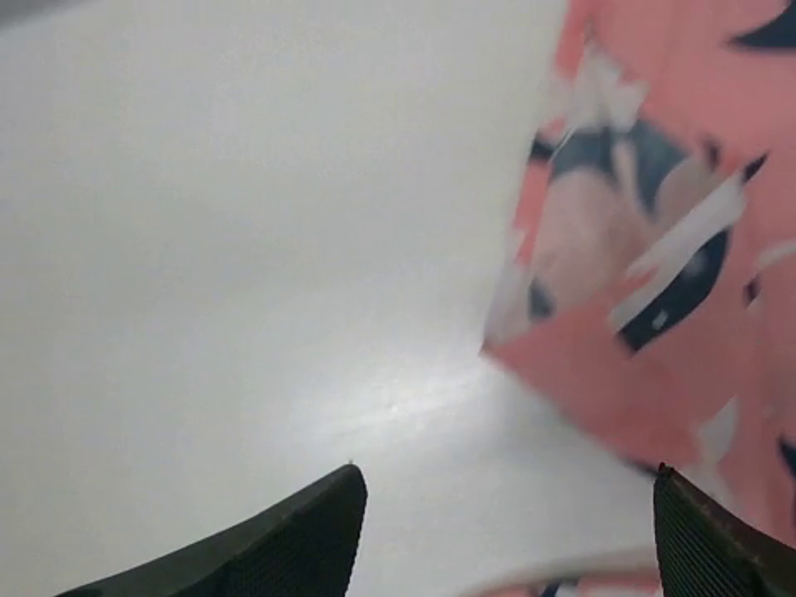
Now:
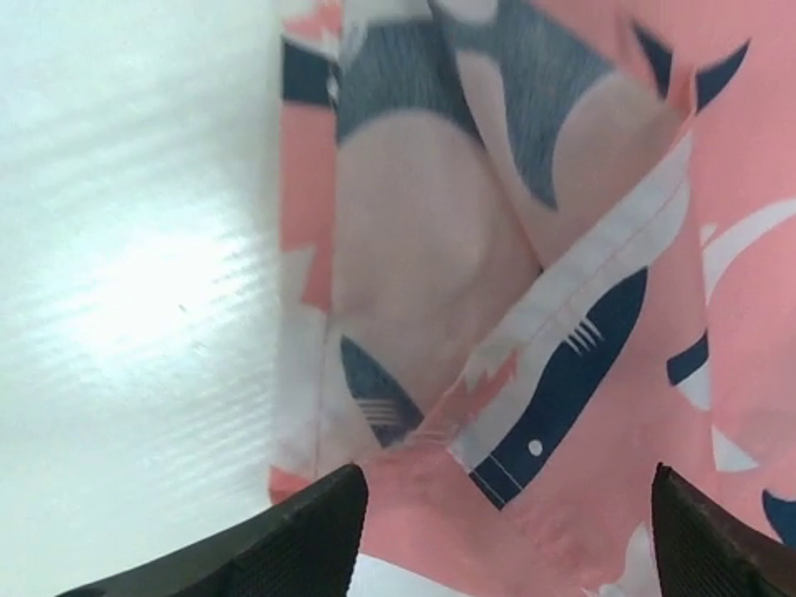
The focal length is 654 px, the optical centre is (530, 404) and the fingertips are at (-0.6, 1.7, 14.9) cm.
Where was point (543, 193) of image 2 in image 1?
[649, 213]
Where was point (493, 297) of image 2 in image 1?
[619, 260]
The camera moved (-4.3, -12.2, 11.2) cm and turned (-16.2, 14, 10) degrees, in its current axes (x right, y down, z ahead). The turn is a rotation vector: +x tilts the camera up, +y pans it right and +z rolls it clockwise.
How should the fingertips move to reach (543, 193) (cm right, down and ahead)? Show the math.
Match in image 1: (649, 213)
Lens distortion: small
Corrected for the turn = (649, 213) rotated by (16.2, -14, -10) degrees = (436, -16)
Disparity in y = -16 − 193 = -209 px
Pixels from centre = -16 − 404 = -420 px
Depth = (focal length × move down − pixels from centre × move ahead) ÷ disparity = (654 × (-12.2) − (-420) × 11.2) ÷ (-209) = (-7978.8 − (-4704)) ÷ (-209) = -3274.8 ÷ (-209) = 15.7 cm
Right of the camera = (x − centre x) × depth ÷ focal length = (543 − 530) × 15.7 ÷ 654 = 0.3 cm
Down from the camera = (y − centre y) × depth ÷ focal length = (193 − 404) × 15.7 ÷ 654 = -5.1 cm
Offset = (right, down, depth) − fingertips = (0.3, -5.1, 15.7) − (-0.6, 1.7, 14.9) = (0.9, -6.8, 0.8) cm
Between the fingers? no
